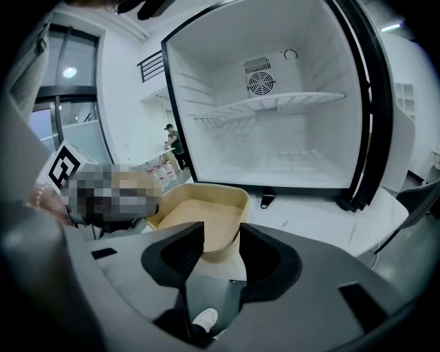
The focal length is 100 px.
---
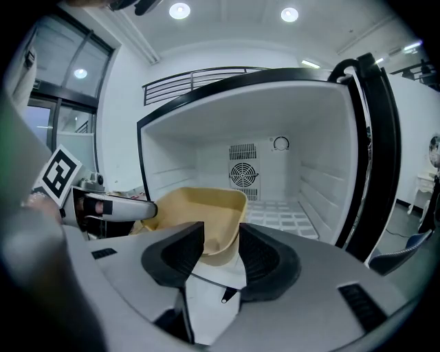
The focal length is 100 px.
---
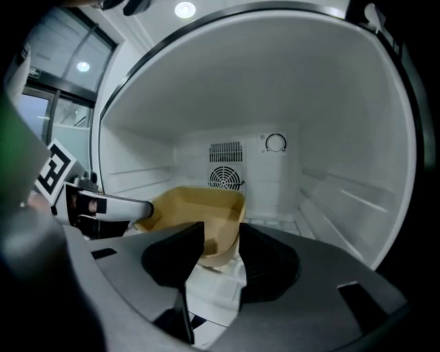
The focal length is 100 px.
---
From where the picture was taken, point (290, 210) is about 0.209m away.
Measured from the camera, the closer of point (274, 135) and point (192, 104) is point (192, 104).
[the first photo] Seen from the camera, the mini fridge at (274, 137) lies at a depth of 0.342m.
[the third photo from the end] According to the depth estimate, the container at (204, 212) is 0.184m from the camera.
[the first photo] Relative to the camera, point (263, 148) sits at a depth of 0.374m.
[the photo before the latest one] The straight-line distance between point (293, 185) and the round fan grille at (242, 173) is 0.166m.
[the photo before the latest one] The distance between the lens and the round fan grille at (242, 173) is 0.330m.
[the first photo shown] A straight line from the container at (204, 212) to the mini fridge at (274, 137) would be 0.340m long.
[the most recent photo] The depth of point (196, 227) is 0.087m.
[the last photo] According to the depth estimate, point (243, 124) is 0.220m from the camera.
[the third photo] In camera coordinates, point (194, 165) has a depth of 0.297m.
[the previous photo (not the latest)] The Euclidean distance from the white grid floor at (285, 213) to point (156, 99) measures 3.745m.
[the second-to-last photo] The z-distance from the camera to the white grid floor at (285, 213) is 0.234m.
